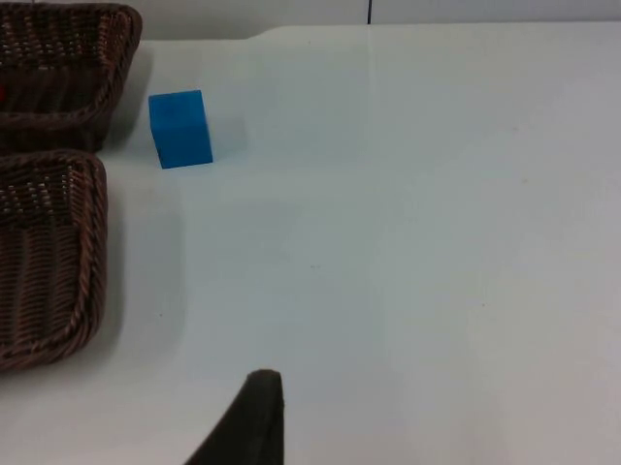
What depth does the camera see the blue cube @ (x=181, y=129) at? A rough figure will do. -> 530mm
What depth does the camera see the spot at pixel (x=352, y=201) at? A rough figure will do. -> 533mm
What depth does the camera see the spot at pixel (x=114, y=142) at? A rough figure will do. -> 588mm
What depth does the camera see the spot at pixel (x=539, y=65) at? A rough figure will do. -> 664mm
What depth does the camera see the spot at pixel (x=488, y=130) at? A rough figure will do. -> 593mm
What depth does the camera see the spot at pixel (x=229, y=323) at? A rough figure will do. -> 451mm
Depth reading at the spot at pixel (x=411, y=432)? A rough figure will do. -> 394mm
What's the distance from my viewpoint to the spot at pixel (x=27, y=379)? A rough figure will do. -> 424mm
